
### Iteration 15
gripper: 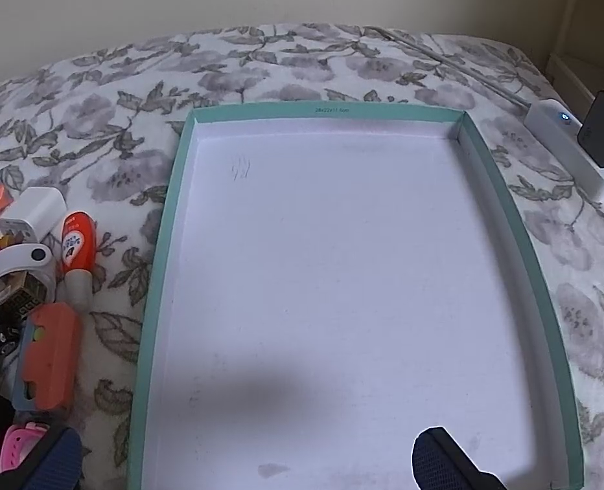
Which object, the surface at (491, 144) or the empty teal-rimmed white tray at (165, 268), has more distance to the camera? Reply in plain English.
Of the surface at (491, 144) and the empty teal-rimmed white tray at (165, 268), the one sitting further away is the surface at (491, 144).


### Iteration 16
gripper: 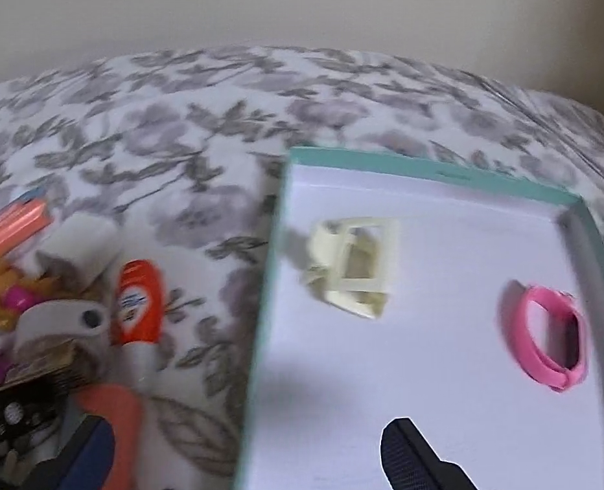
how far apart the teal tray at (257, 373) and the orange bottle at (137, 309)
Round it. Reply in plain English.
Taking depth into account, the teal tray at (257, 373) and the orange bottle at (137, 309) are 3 in apart.

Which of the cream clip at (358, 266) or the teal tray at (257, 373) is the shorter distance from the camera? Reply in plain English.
Weighing the cream clip at (358, 266) against the teal tray at (257, 373) for camera distance, the nearer is the teal tray.

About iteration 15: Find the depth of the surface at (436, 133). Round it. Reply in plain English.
From where the picture was taken, the surface at (436, 133) is about 13 in away.

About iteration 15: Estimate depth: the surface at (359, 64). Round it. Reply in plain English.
The range from the camera to the surface at (359, 64) is 16 in.


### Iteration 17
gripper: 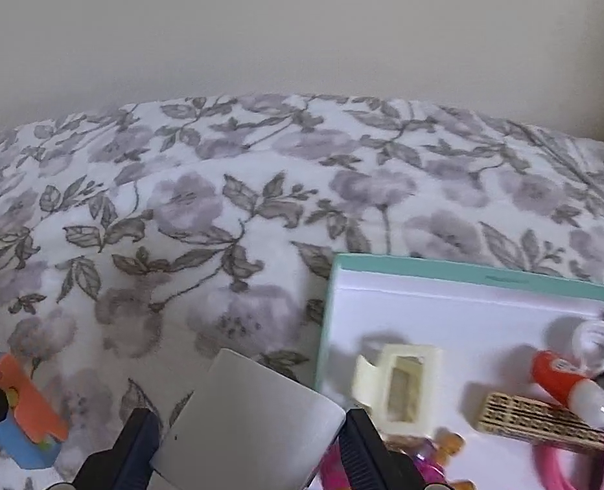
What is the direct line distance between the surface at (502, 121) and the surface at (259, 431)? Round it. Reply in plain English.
The real-world distance between the surface at (502, 121) and the surface at (259, 431) is approximately 17 in.

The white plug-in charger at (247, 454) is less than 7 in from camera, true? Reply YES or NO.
YES

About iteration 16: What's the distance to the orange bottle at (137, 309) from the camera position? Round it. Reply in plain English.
The distance from the camera to the orange bottle at (137, 309) is 8 in.

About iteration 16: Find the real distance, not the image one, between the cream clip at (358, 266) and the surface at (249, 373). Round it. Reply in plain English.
The straight-line distance between the cream clip at (358, 266) and the surface at (249, 373) is 3 in.

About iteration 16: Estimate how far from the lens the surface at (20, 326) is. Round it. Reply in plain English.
Looking through the camera, the surface at (20, 326) is about 6 in away.

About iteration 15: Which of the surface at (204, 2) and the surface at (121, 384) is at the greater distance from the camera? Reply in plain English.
As for the surface at (204, 2) and the surface at (121, 384), the farther away is the surface at (204, 2).

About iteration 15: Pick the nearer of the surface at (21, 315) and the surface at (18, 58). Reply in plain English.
When the surface at (21, 315) and the surface at (18, 58) are compared by distance to the camera, the closer is the surface at (21, 315).

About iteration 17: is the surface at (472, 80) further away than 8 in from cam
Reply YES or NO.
YES

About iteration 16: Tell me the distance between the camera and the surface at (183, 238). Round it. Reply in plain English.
Looking through the camera, the surface at (183, 238) is about 10 in away.

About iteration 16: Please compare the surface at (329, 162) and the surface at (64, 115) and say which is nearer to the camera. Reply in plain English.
For the surface at (329, 162) versus the surface at (64, 115), closer to the camera is the surface at (329, 162).

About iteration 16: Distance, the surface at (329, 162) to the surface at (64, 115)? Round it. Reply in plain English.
The direct distance between the surface at (329, 162) and the surface at (64, 115) works out to 12 in.

